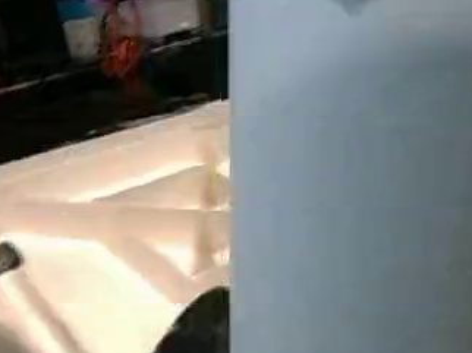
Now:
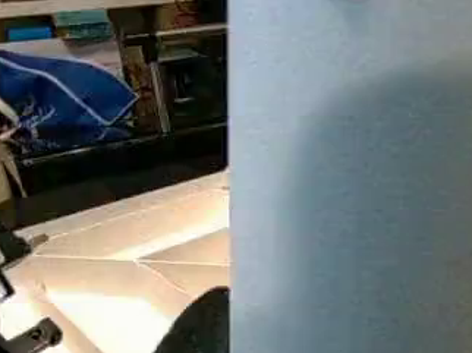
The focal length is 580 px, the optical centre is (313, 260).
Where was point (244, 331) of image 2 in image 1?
on the gripper
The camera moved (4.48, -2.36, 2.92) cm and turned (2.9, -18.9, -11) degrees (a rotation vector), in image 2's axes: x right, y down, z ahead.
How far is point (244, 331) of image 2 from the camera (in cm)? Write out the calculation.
Same point in image 1: it moves with the camera, so can't triangulate
Depth ≈ 6.3 cm
